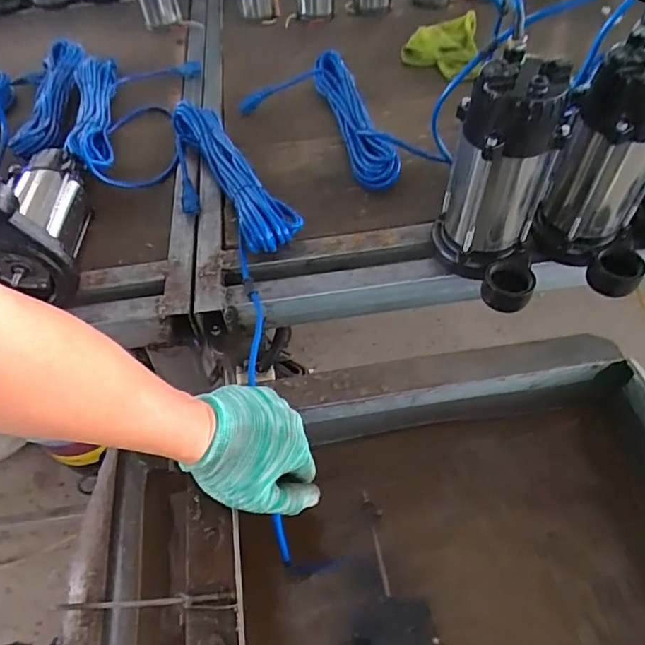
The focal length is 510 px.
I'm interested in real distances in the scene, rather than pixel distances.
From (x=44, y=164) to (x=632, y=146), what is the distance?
0.747m

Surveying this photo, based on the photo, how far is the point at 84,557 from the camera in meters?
0.452

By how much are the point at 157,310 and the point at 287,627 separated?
1.253 ft

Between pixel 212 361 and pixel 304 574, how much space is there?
0.301m

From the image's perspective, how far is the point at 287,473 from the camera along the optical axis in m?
0.446

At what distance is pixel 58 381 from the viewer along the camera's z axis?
0.888ft

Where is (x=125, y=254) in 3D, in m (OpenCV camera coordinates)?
(-0.279, -0.096, 0.718)

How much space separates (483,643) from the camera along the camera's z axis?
1.687 feet

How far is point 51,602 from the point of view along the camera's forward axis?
1.184m

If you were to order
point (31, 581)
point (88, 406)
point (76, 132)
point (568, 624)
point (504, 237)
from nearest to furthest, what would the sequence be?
point (88, 406) < point (568, 624) < point (504, 237) < point (76, 132) < point (31, 581)

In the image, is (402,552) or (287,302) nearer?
(402,552)

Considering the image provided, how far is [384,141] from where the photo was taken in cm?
75.4

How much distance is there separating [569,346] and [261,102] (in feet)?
2.163

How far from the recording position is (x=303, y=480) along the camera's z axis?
0.456 metres

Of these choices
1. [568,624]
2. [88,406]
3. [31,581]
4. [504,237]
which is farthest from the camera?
[31,581]

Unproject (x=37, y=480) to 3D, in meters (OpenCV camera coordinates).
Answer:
(-0.795, 0.439, 1.405)

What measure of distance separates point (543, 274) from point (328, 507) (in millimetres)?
411

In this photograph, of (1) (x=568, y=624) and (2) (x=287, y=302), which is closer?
(1) (x=568, y=624)

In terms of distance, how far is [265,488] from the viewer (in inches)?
16.52

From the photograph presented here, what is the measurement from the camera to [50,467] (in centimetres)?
141.3

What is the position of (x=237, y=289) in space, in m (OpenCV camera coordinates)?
(-0.110, -0.043, 0.654)

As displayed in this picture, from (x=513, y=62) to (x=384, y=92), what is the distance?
0.529 meters
